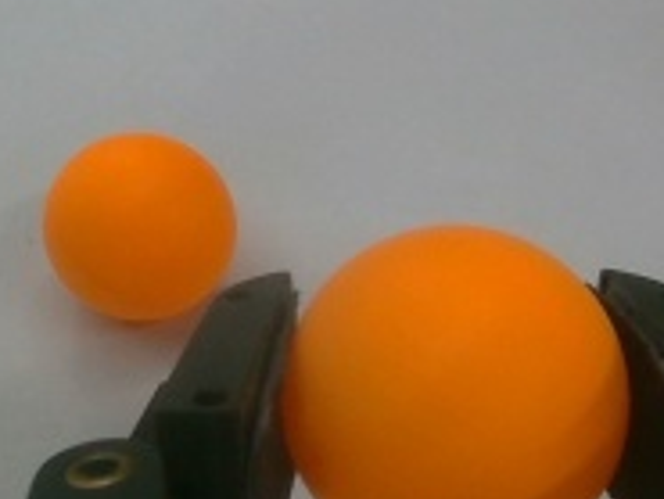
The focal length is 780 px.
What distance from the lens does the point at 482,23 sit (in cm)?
27.6

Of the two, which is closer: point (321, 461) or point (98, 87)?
point (321, 461)

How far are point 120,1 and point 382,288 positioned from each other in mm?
206

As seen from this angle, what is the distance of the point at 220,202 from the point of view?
167 millimetres

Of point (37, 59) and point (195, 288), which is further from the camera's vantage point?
point (37, 59)

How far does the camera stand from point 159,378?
17.0 cm

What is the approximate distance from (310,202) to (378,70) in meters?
0.063

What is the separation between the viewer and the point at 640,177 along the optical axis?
0.776 feet

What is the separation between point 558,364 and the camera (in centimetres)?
7.0

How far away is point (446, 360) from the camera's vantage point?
0.068m

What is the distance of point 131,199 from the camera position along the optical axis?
0.156 m

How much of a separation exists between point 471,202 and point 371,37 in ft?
0.243

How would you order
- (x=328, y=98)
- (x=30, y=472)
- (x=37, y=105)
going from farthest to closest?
(x=328, y=98) > (x=37, y=105) > (x=30, y=472)

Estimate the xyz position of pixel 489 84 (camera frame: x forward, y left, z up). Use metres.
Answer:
(0.254, -0.052, 0.053)

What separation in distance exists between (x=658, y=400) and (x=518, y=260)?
19 mm

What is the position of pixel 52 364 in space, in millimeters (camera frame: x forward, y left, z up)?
(169, 60, -25)

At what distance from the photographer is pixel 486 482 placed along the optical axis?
6.9cm

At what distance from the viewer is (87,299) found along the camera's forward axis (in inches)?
6.39

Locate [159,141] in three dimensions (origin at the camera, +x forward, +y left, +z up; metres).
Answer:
(0.165, 0.035, 0.022)

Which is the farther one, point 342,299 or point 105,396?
point 105,396

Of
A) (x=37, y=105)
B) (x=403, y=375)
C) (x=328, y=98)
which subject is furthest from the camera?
(x=328, y=98)

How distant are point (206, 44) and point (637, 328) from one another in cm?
19.4
